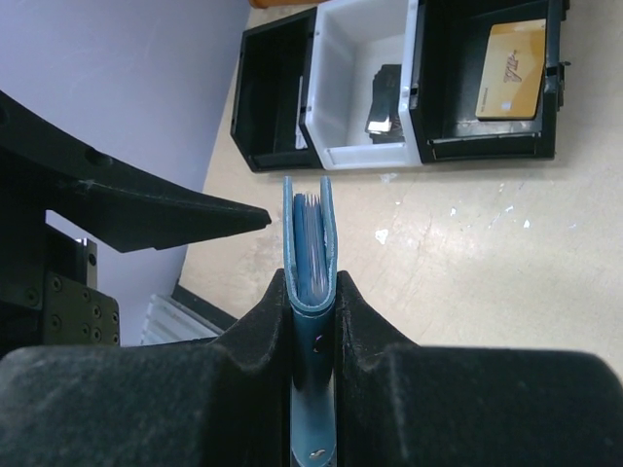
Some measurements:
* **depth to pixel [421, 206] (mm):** 426
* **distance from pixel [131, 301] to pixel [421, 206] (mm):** 504
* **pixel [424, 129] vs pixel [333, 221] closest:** pixel [333, 221]
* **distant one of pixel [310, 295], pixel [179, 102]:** pixel [179, 102]
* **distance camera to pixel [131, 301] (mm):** 644
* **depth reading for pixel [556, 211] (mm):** 353
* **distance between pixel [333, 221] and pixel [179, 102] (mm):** 536
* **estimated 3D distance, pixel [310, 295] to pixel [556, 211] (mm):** 334
